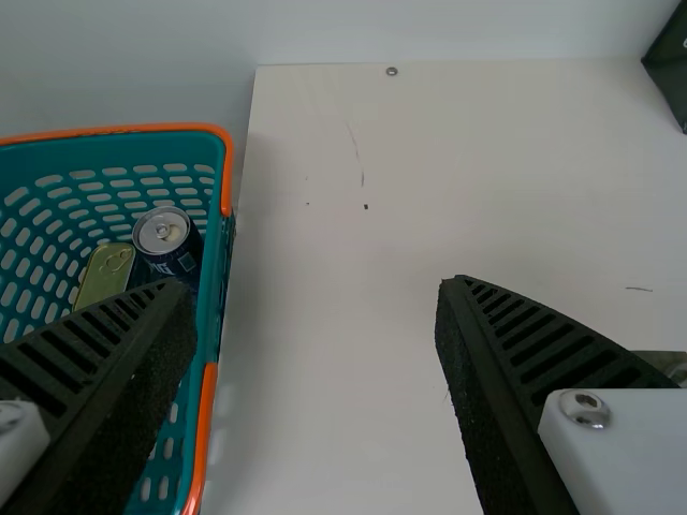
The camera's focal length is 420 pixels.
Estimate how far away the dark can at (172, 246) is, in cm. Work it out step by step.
True size ≈ 7.4 cm
Endpoints: (148, 212), (193, 275)
Apparent size = √((193 - 148)² + (275 - 212)²) = 77 px
Distance = focal length · true size / apparent size = 420 · 7.4 / 77 = 40.4 cm
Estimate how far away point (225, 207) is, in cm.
34.7
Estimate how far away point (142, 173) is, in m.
0.461
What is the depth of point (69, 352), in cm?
8.4
